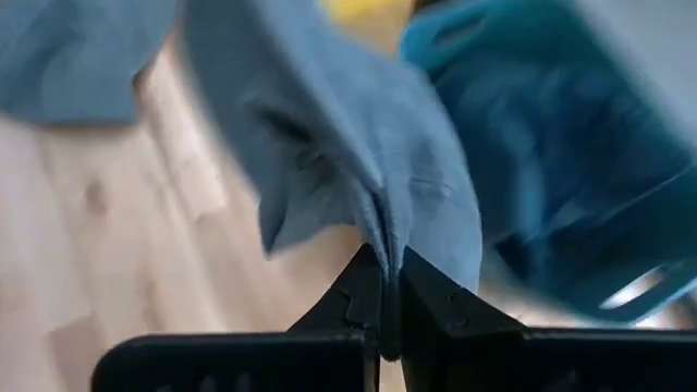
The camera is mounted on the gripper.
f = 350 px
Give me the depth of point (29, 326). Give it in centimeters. In camera coordinates, point (29, 326) has a depth of 29.5 centimeters.
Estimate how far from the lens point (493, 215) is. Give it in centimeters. The distance between the lens and point (493, 215) is 24.2 centimeters.
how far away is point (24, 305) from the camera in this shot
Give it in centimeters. Point (24, 305) is at a depth of 29.9 centimeters.
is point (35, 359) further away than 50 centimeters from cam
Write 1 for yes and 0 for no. 0
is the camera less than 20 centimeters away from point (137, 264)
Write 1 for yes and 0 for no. 0
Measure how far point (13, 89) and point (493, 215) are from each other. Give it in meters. The vector from point (13, 89) to point (493, 215) has a length of 0.440 meters.
